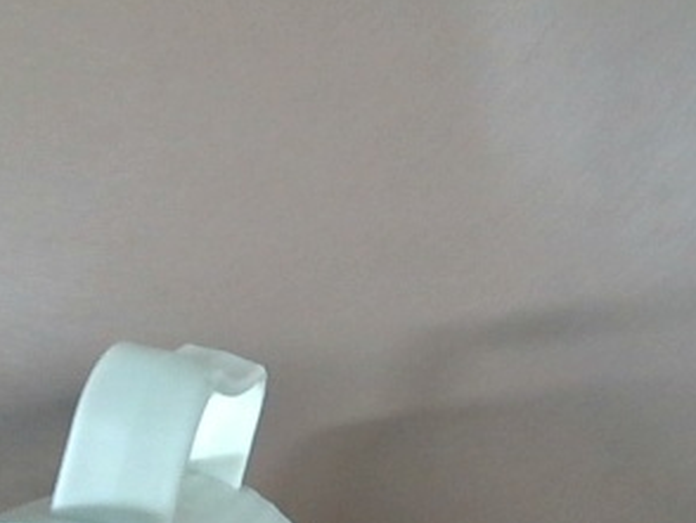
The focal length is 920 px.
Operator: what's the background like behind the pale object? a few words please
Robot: a plain, greyish-brown surface
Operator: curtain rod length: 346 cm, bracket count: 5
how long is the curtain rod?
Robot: the curtain rod is 346 cm long.
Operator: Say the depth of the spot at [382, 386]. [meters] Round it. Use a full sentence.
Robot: From the lens, the spot at [382, 386] is about 0.27 metres away.
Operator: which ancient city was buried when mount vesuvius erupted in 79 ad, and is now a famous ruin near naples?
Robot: that was pompeii, which was buried in ash and pumice.
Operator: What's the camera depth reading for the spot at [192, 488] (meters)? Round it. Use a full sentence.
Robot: The camera sees the spot at [192, 488] at a depth of 0.18 metres.
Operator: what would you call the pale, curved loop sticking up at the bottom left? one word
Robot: handle
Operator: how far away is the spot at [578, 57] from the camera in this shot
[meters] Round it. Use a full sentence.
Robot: The spot at [578, 57] has a depth from the camera of 0.27 metres.
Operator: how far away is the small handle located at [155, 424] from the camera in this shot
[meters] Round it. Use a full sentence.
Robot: The camera depth at the small handle located at [155, 424] is 0.14 metres.
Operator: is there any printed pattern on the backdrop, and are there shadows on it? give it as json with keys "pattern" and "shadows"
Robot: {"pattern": "none", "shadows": true}
